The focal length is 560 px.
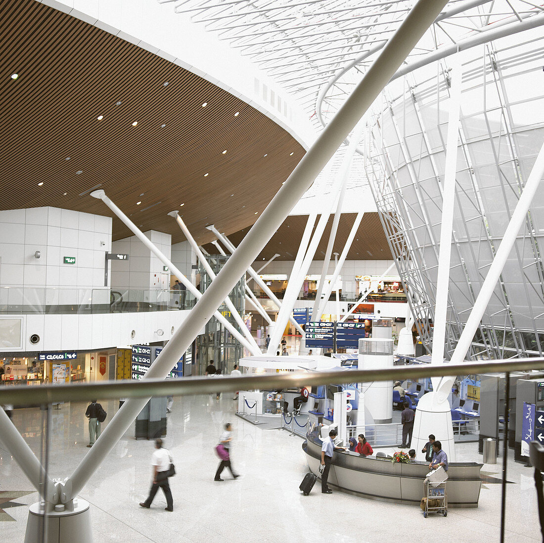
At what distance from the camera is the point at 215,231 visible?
157ft

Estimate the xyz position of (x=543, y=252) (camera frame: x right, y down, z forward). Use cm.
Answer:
(1171, -81, 2397)

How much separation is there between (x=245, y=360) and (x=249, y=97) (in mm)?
10694

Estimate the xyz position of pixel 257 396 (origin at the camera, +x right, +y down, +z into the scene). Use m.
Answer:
(-0.07, 0.61, 2.70)

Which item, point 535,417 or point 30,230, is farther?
point 30,230

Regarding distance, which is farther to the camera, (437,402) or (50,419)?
(437,402)

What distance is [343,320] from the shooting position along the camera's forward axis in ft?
203

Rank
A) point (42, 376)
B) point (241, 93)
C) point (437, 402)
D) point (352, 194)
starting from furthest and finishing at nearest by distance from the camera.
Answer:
1. point (352, 194)
2. point (42, 376)
3. point (241, 93)
4. point (437, 402)

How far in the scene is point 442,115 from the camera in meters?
26.6

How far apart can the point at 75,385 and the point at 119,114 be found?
19.4 m

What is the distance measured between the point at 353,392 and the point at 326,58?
21559 millimetres

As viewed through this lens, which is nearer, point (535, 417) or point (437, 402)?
point (535, 417)

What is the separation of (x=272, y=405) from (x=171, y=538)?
1032 mm

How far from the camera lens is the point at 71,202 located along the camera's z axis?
28.9m

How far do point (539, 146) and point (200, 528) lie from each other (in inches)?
947

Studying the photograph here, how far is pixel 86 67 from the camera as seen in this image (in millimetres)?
16219

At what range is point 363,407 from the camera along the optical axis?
5449 millimetres

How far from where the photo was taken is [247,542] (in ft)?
8.49

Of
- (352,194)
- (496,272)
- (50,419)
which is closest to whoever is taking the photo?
(50,419)

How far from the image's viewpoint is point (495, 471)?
124 inches

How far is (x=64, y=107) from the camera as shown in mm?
18219

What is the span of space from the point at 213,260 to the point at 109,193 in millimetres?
14550

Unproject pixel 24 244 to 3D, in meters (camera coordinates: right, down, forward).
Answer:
(-12.61, -1.39, 28.38)
